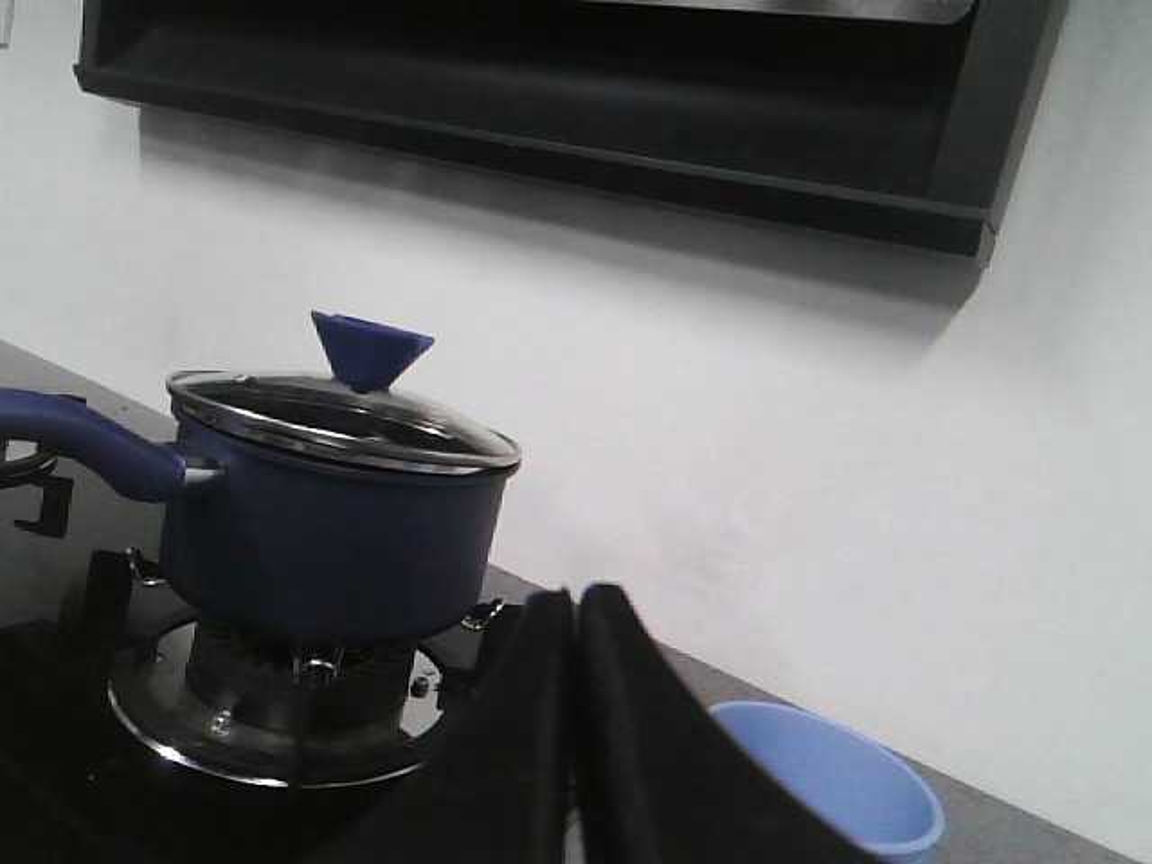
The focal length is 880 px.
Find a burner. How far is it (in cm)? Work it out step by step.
Location: (249, 710)
Opposite edges: (108, 686), (430, 729)
Size in pixels = sqrt((430 - 108)^2 + (729 - 686)^2) = 325 px
Real size ≈ 15.0 cm
Depth = focal length * real size / size in pixels = 880 * 15.0 / 325 = 40.6 cm
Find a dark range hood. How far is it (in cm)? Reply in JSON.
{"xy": [870, 117], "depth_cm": 53.6}
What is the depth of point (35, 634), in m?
0.451
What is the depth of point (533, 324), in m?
0.704
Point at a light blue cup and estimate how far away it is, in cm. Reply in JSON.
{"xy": [850, 782], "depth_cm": 32.6}
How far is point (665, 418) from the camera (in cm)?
64.5
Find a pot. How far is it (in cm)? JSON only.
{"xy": [333, 503], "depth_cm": 37.2}
